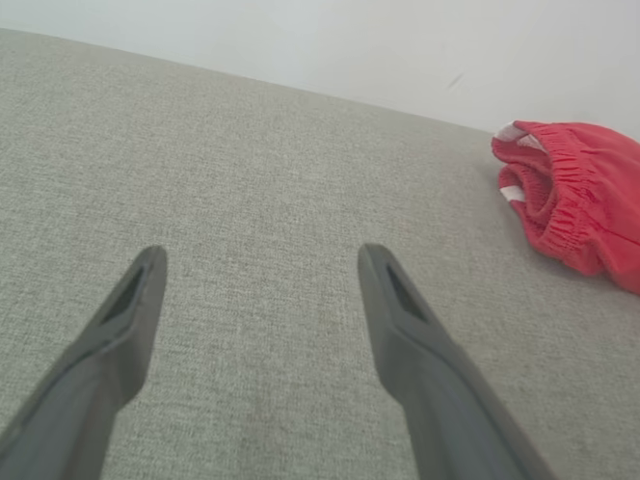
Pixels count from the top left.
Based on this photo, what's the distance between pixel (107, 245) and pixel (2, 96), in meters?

0.164 meters.

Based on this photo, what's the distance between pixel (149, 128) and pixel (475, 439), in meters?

0.275 meters.

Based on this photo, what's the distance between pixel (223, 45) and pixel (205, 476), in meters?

0.541 meters.

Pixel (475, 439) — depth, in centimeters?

6.7 centimeters.

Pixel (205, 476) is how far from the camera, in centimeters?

14.9 centimeters.

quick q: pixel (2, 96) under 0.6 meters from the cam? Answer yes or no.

Yes.

